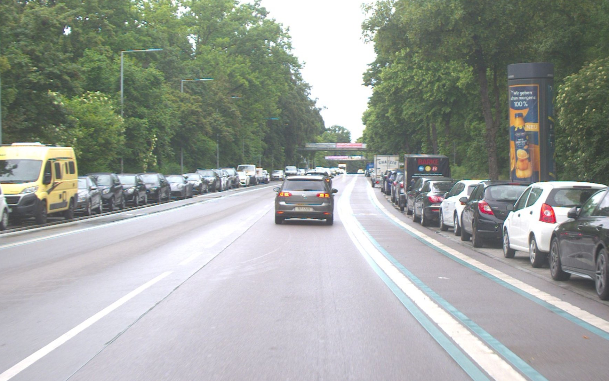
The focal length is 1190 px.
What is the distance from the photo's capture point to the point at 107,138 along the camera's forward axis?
5911 centimetres

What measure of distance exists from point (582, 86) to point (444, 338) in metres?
41.3

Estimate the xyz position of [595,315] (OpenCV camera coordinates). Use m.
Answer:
(3.30, 1.40, 13.52)

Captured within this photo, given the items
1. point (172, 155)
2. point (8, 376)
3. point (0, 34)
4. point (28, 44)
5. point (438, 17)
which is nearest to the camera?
point (8, 376)

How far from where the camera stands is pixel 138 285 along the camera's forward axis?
53.3ft

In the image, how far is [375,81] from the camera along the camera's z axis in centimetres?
7921

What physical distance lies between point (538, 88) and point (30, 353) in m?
29.0

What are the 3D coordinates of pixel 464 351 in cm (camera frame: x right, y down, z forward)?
(141, 141, 1051)

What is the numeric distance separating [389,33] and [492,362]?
1371 inches

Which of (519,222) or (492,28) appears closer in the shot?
(519,222)

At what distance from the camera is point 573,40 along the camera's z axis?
53839 millimetres

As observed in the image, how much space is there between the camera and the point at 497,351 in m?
10.6

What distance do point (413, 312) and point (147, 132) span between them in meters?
54.7

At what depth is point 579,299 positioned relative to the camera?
15305 millimetres

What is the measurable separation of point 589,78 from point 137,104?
27.8 metres

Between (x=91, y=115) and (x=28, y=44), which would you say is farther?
(x=91, y=115)

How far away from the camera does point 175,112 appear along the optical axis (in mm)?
70425

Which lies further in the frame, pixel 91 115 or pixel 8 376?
pixel 91 115

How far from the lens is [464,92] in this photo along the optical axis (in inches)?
2683

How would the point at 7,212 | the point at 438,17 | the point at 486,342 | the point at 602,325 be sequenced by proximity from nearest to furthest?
1. the point at 486,342
2. the point at 602,325
3. the point at 7,212
4. the point at 438,17

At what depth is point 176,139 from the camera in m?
78.3

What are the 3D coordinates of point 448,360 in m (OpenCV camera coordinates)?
(1.20, 1.41, 9.94)

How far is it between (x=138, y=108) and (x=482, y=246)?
4490 centimetres
